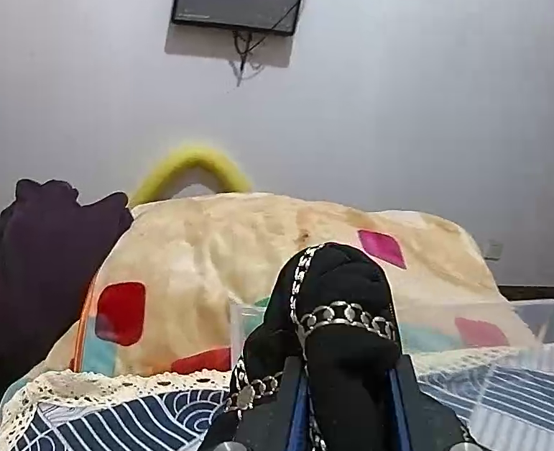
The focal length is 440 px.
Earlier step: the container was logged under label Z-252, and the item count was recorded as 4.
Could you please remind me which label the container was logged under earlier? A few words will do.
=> Label Z-252
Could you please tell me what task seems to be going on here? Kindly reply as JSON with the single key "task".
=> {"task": "handling a black fabric item with silver chain trim, possibly to move it into or out of a clear container"}
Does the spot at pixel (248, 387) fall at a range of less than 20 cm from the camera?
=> Yes
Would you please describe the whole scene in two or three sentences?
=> A black fabric item with silver chain trim is in front of the camera, near a clear plastic container on a navy and white patterned cloth with a lacy edge. Behind it are a cream blanket with colourful patches, a dark purple cloth on the left and a yellow curved object. A dark screen is mounted on the pale wall above.
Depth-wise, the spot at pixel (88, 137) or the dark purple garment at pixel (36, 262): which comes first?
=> dark purple garment at pixel (36, 262)
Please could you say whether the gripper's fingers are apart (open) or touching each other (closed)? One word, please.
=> Open
